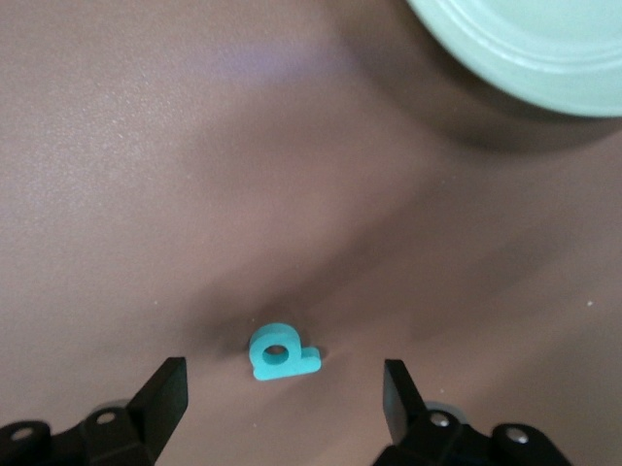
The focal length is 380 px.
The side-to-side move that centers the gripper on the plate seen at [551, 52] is 102 mm right.
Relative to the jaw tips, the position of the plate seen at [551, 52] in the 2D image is higher.
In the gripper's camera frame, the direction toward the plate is up.
